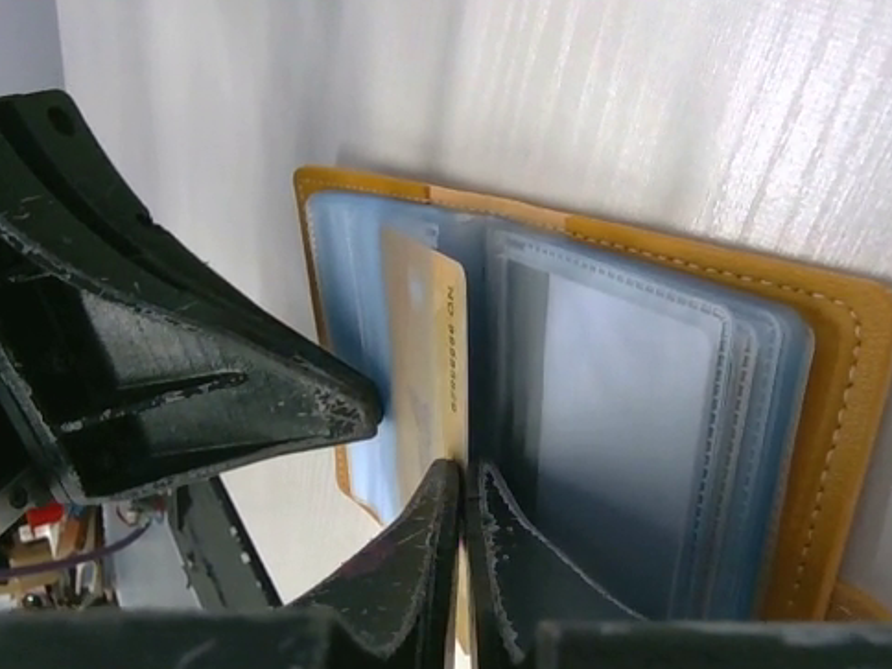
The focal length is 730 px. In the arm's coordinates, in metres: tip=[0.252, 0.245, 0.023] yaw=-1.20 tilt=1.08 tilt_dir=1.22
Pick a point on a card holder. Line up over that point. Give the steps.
Card holder: pixel (850, 314)
Where the gripper would land: (514, 461)
Gap right in the image ≈ 0.069 m
Gap up in the image ≈ 0.042 m
Image right, in the arm's axes = (cos(yaw), sin(yaw)) = (cos(-1.20), sin(-1.20)) = (0.362, -0.932)
Image up, in the arm's axes = (-sin(yaw), cos(yaw)) = (0.932, 0.362)
Move = gap right × image right + gap up × image up = 0.069 × (0.362, -0.932) + 0.042 × (0.932, 0.362) = (0.064, -0.049) m
New position = tip + move = (0.252, 0.245) + (0.064, -0.049) = (0.316, 0.196) m
Distance to move = √(0.064² + (-0.049)²) = 0.081 m
Already lined up (within 0.02 m)? 0.081 ≥ 0.02, so no
